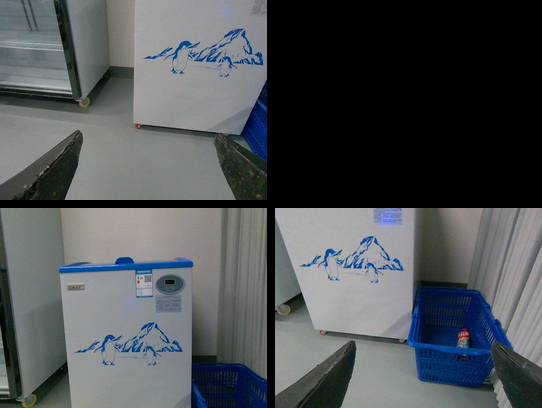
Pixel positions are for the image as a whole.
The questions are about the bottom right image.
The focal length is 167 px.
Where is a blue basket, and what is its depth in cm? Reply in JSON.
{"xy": [442, 362], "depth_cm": 61.3}
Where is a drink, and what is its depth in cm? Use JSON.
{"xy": [464, 338], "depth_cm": 81.7}
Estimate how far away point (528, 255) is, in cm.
44.9
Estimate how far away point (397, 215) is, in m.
0.554
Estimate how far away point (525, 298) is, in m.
0.470
